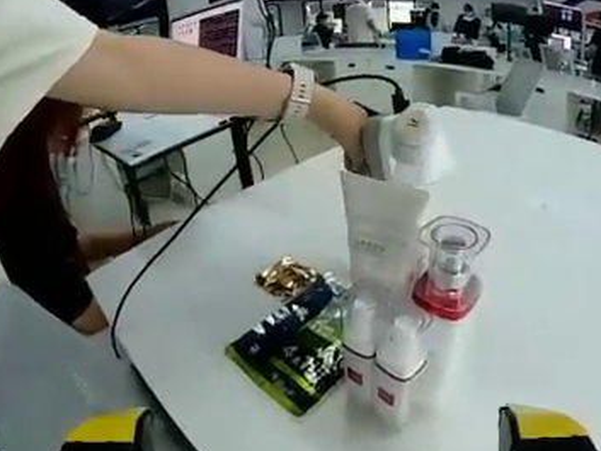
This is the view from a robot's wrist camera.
> Give the depth of the white tube at (380,240) relative to the camera. (Unit: centimetres) Answer in a sentence.
The camera is separated from the white tube at (380,240) by 22.4 cm.
> Tell me the distance between the camera and the red collar at (445,269). (Unit: centimetres) Answer in a sentence.
The distance between the camera and the red collar at (445,269) comes out to 19.7 cm.
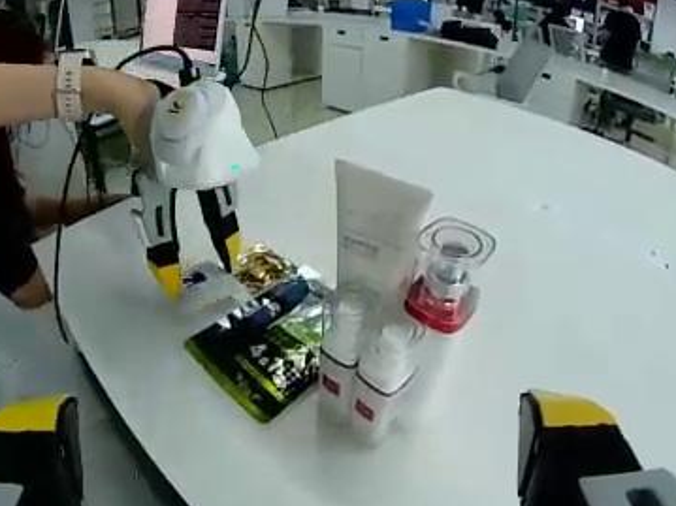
> Give the depth of the pouch at (257,347) relative to the camera. (Unit: centimetres) Answer in a sentence.
The camera is separated from the pouch at (257,347) by 34.0 cm.
> Tell me the distance between the camera and the tall white tube at (381,230). (Unit: centimetres) Answer in a sentence.
The distance between the camera and the tall white tube at (381,230) comes out to 22.1 cm.
